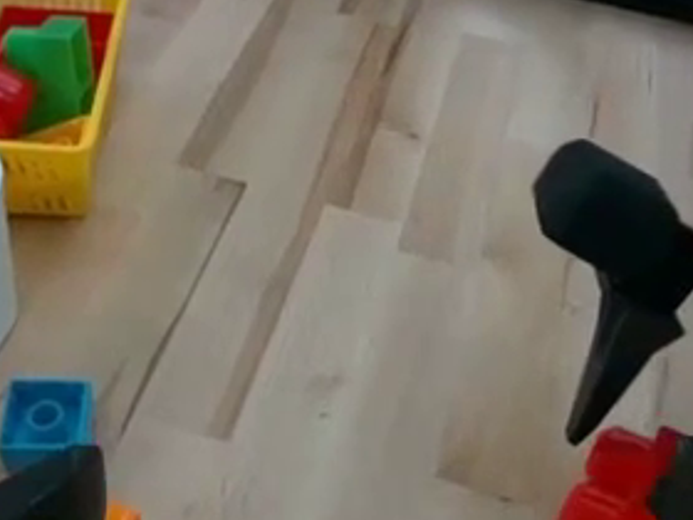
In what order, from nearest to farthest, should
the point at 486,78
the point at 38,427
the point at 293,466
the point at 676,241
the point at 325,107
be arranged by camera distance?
the point at 676,241 < the point at 38,427 < the point at 293,466 < the point at 325,107 < the point at 486,78

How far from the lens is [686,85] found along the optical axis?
0.558m

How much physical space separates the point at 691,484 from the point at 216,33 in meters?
0.486

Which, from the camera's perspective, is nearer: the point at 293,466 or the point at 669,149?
the point at 293,466

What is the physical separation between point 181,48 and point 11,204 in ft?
0.577

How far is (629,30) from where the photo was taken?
1.955ft

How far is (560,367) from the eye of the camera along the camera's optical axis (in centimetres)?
38.2

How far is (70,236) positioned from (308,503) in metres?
0.184

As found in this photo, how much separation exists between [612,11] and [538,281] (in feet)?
0.945

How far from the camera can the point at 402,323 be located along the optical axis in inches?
15.27

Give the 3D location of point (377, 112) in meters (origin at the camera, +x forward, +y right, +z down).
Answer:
(0.496, 0.018, -0.088)

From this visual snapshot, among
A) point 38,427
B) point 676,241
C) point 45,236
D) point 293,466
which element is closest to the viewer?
point 676,241

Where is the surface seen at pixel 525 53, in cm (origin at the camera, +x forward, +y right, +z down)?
(56.0, 12.0, -13.8)

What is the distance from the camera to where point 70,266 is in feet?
1.264

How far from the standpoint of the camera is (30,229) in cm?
39.8

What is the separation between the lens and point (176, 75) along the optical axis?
0.497 metres

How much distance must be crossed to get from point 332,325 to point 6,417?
0.152m

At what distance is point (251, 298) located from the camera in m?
0.386

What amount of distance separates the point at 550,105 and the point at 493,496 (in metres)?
0.283

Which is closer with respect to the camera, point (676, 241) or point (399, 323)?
point (676, 241)

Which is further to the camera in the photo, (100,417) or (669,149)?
(669,149)

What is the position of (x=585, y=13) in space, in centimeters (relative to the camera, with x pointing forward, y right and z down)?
(60.5, 17.1, -17.6)

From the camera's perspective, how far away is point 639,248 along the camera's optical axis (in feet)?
0.887
